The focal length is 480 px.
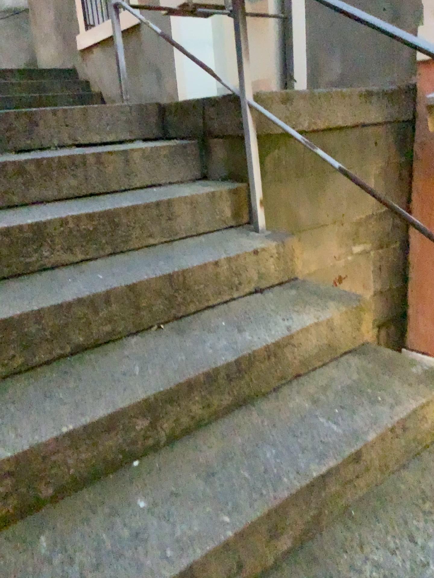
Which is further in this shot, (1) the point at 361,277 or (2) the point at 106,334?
(1) the point at 361,277

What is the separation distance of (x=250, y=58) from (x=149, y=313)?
2.78 m

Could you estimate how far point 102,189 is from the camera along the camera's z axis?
1904 mm

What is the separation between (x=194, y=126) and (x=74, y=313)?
1235 mm

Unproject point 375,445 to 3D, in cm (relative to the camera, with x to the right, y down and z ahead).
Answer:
(40, 41, 120)

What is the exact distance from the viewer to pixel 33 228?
150cm

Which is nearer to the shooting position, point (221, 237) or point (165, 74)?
point (221, 237)

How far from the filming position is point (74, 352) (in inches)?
52.7

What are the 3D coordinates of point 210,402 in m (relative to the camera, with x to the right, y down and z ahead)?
(-0.02, 0.31, 1.25)

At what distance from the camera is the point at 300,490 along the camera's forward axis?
3.46 ft

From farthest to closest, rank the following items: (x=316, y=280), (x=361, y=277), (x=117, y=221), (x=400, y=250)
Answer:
(x=400, y=250)
(x=361, y=277)
(x=316, y=280)
(x=117, y=221)

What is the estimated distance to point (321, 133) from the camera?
2.16 m

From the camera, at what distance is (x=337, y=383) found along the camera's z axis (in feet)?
4.69

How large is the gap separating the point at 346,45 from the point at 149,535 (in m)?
2.66

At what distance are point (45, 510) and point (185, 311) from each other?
2.31ft

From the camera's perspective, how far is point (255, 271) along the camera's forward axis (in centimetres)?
168

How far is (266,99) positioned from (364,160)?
633 mm

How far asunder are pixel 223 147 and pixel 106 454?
1.41 m

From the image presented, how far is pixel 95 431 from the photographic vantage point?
107cm

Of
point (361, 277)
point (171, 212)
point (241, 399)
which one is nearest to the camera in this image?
point (241, 399)

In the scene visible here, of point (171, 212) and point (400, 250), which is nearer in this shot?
point (171, 212)

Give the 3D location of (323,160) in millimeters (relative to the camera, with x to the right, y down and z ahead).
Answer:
(404, -461, 1801)

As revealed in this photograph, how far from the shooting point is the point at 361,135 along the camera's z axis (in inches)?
90.2
